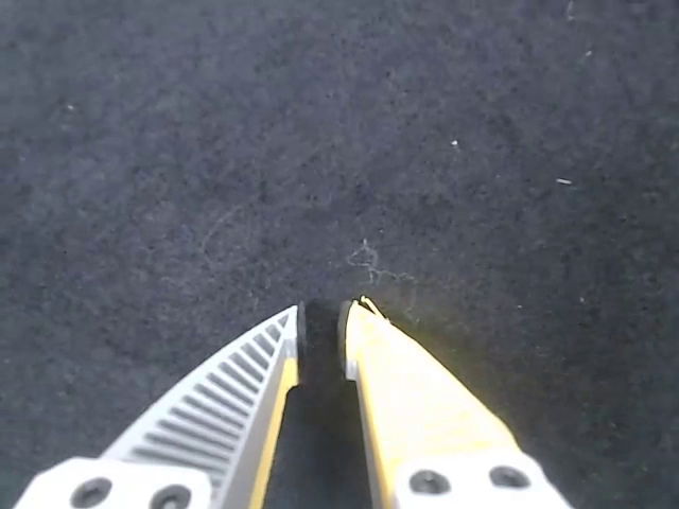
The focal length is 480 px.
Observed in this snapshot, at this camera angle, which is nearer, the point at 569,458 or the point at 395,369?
the point at 395,369

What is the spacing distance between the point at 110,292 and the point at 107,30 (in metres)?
0.067

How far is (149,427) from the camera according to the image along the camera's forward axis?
0.086 m

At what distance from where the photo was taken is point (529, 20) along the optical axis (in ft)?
0.380

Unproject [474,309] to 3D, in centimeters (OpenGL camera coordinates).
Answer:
(3.6, -1.4, -12.7)

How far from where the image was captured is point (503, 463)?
7.5cm

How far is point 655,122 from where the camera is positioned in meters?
0.119

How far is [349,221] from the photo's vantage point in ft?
0.407

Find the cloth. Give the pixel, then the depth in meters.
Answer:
(318, 128), 0.121 meters

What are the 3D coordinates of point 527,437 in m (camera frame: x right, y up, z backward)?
(0.052, -0.049, -0.131)

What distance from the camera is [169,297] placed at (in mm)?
129

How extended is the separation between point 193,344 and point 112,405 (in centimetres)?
2.9

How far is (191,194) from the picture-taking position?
4.90 inches

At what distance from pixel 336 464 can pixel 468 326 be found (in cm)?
5.3

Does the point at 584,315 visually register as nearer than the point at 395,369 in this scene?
No

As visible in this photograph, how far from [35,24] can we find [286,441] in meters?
0.127

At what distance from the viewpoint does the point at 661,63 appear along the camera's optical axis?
0.116 m
